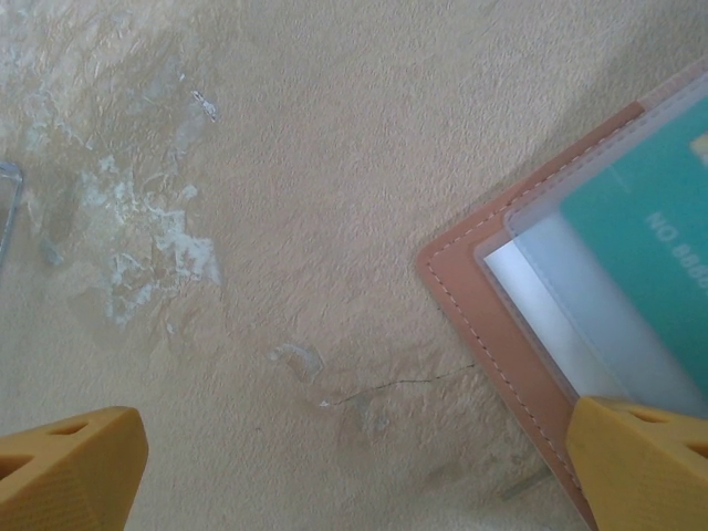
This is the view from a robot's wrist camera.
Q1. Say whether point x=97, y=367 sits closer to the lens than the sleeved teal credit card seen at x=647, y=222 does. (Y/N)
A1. N

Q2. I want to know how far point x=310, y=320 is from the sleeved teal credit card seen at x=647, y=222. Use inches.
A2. approx 3.1 inches

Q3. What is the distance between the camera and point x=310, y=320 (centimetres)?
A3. Approximately 11.4 centimetres.

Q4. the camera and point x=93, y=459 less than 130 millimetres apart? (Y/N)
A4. Y

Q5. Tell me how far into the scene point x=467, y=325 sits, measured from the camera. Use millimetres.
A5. 103 millimetres from the camera.

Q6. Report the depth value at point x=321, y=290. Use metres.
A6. Point x=321, y=290 sits about 0.113 metres away.

